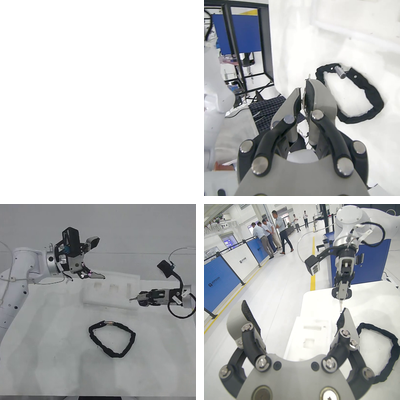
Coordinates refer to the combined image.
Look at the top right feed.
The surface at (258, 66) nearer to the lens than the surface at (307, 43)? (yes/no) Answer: No.
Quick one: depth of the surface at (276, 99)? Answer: 42 in.
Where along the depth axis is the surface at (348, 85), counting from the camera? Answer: 14 in.
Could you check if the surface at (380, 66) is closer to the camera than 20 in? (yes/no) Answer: Yes.
